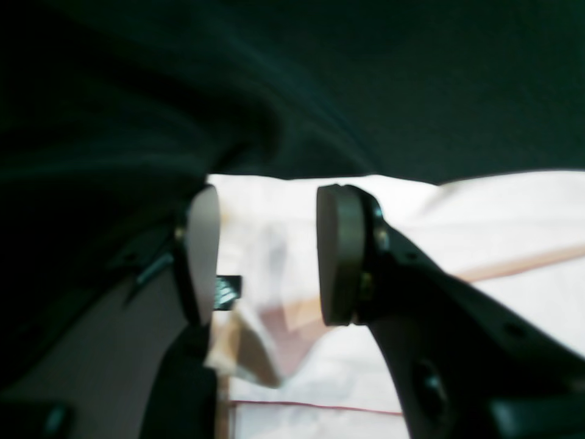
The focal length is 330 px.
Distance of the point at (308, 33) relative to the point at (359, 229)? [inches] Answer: approx. 6.1 inches
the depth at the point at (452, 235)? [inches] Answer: approx. 7.5 inches
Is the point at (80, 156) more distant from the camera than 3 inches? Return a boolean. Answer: true
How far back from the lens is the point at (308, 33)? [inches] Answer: approx. 7.7 inches
